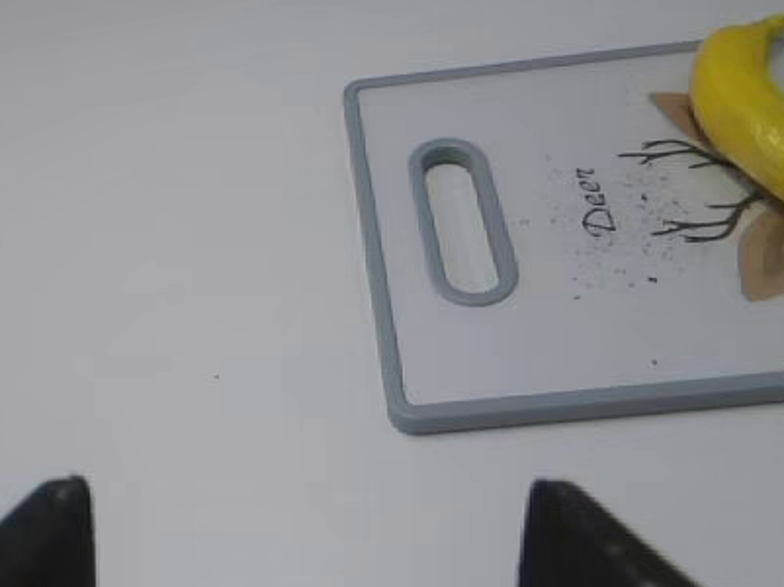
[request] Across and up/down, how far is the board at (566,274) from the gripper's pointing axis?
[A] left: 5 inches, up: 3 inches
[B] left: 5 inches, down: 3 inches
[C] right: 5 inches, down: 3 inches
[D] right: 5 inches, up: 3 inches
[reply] C
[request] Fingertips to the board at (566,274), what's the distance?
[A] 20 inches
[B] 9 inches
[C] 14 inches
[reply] C
